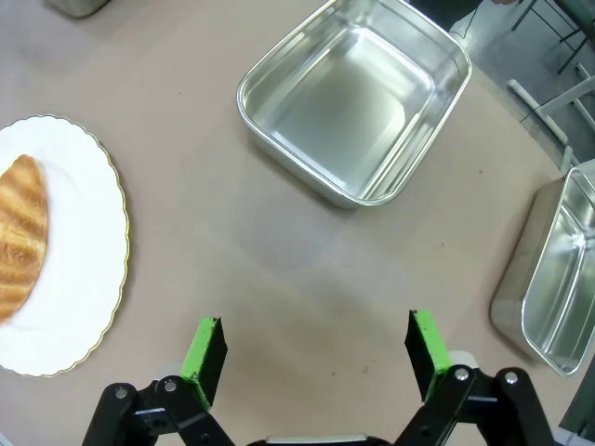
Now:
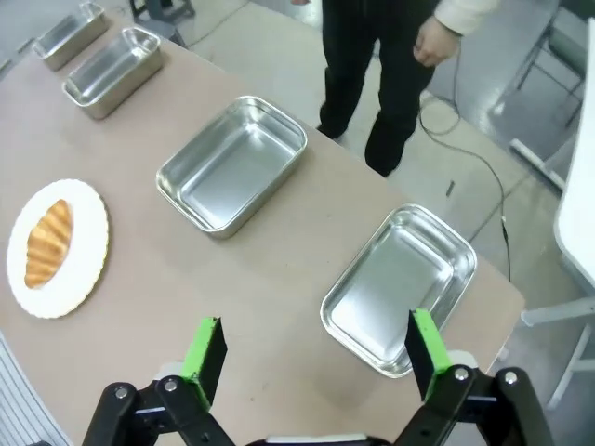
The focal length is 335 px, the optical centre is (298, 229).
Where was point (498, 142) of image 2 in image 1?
[496, 80]
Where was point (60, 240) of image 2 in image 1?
[32, 234]
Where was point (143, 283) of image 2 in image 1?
[211, 298]
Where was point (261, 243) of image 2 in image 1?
[406, 213]
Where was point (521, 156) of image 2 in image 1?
[518, 97]
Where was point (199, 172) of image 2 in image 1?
[288, 91]
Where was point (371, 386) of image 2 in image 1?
hidden
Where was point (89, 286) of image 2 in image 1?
[106, 317]
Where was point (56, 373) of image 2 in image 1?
out of view
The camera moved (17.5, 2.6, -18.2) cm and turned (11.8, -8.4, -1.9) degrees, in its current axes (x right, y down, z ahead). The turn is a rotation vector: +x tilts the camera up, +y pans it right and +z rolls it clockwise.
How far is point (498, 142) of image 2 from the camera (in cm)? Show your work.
Match in image 1: (496, 80)
Lens distortion: too large to triangulate
Estimated depth ≈ 154.1 cm
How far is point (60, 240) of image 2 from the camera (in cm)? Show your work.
Match in image 1: (32, 234)
Lens distortion: too large to triangulate
Estimated depth ≈ 40.7 cm
